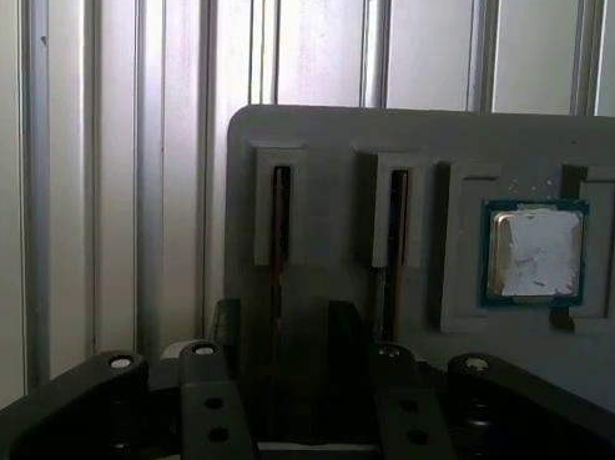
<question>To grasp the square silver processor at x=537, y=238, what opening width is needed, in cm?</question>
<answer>Roughly 3.2 centimetres.</answer>
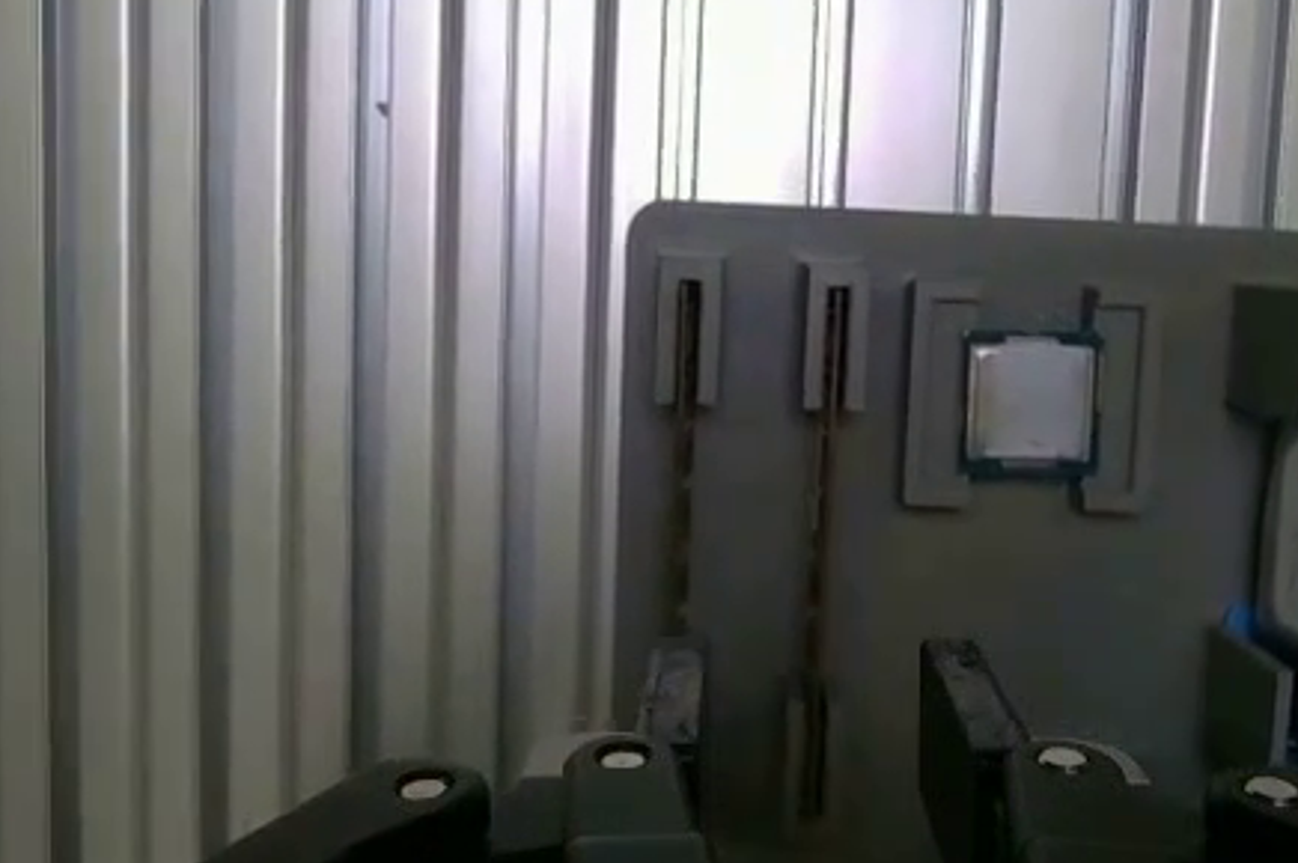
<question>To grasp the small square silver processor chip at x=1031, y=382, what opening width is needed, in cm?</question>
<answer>Roughly 3.3 centimetres.</answer>
